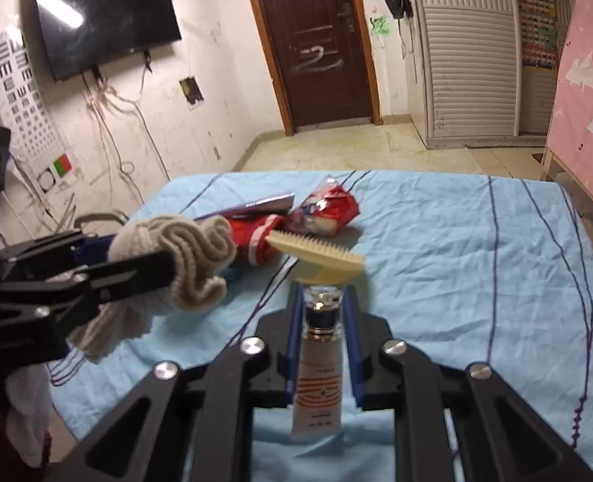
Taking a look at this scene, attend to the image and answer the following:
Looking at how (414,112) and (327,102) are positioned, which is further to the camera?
(327,102)

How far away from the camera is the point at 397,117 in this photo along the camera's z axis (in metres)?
2.232

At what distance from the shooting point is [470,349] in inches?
5.55

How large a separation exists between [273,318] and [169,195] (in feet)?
1.257

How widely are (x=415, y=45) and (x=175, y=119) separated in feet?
5.203

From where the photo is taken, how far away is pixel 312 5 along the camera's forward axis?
1.711 m

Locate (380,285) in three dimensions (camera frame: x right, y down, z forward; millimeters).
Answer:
(61, 34, 200)

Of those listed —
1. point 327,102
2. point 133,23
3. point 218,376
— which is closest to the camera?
point 218,376

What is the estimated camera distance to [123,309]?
134 millimetres

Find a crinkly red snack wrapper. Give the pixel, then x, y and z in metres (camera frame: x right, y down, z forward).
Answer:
(333,210), at (0.032, -0.026, 0.239)

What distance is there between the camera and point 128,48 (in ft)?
3.050

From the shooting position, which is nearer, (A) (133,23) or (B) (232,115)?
(A) (133,23)

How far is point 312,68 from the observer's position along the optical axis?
2.117 metres

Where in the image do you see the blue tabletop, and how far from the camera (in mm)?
(522, 260), 170 mm

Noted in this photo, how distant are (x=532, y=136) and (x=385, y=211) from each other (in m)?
2.213

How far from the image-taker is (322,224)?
241 millimetres

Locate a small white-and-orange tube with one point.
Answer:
(318, 390)

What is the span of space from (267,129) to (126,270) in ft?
8.820

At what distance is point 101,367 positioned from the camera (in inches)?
7.60

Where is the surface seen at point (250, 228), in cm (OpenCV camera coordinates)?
(-4.1, -1.1, 25.0)

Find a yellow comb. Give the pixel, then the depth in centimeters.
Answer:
(316, 251), 19.8 centimeters
